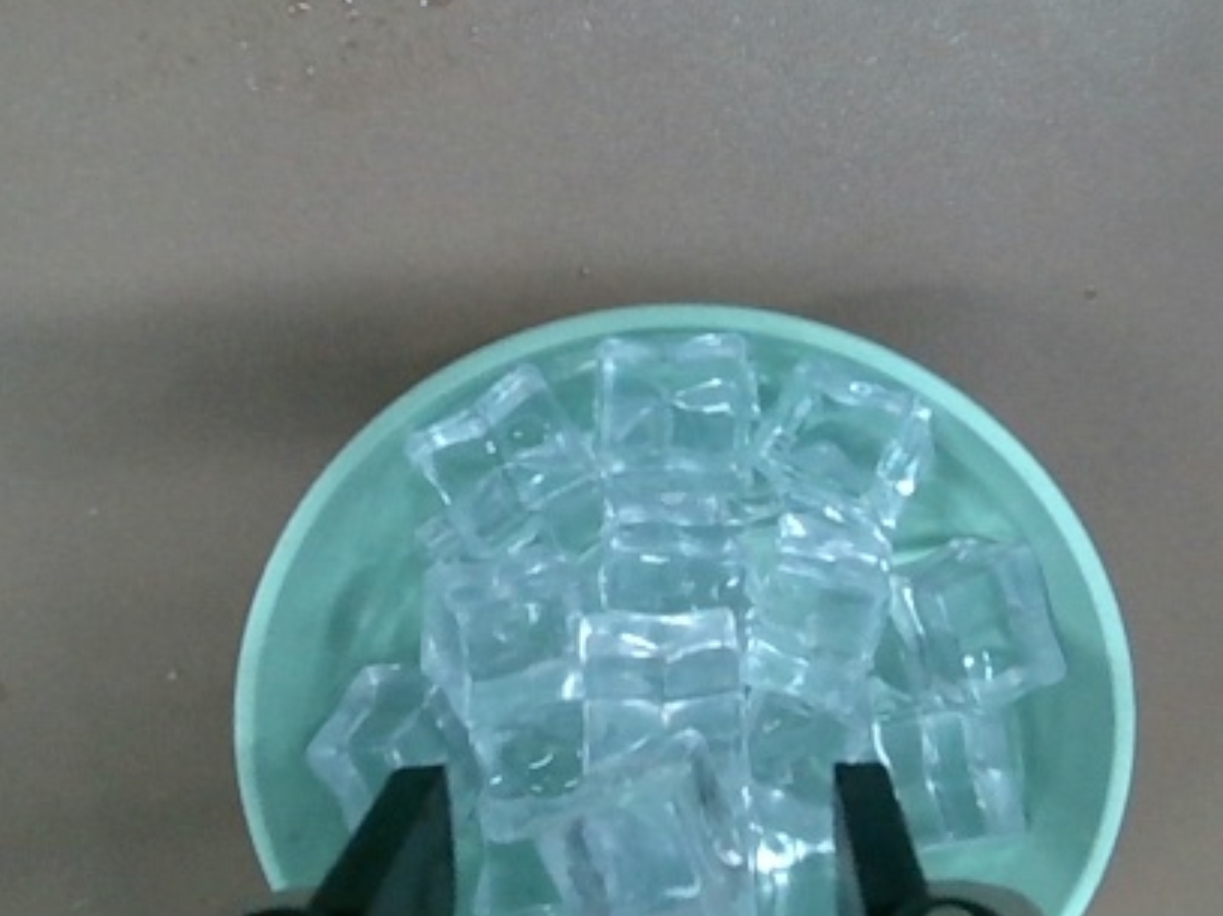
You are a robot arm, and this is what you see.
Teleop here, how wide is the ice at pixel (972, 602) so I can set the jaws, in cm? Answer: 2.3
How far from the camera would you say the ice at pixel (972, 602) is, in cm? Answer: 18.2
